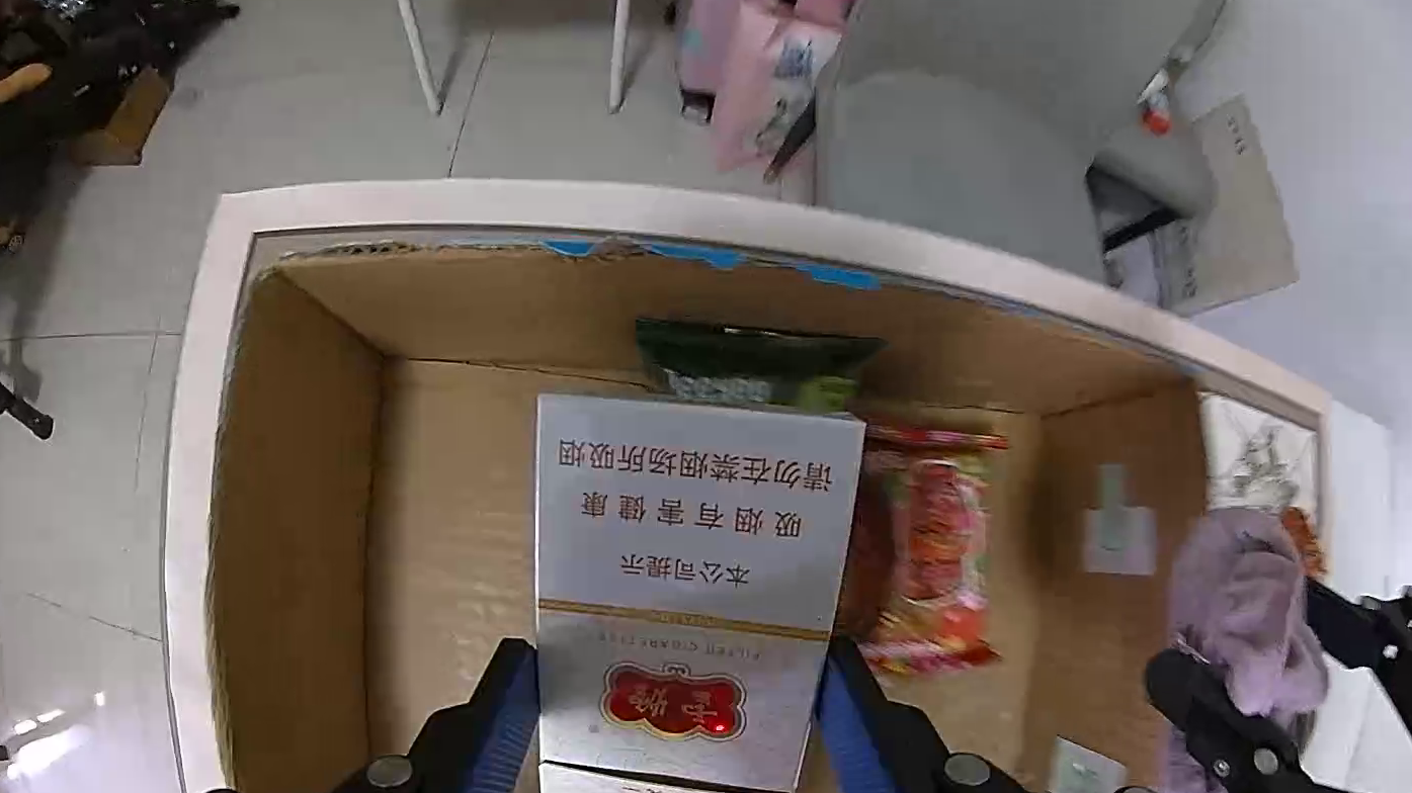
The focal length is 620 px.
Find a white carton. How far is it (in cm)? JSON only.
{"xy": [693, 531], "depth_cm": 9.3}
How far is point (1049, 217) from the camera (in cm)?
62.6
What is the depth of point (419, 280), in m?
0.16
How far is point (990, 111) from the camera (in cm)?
61.4
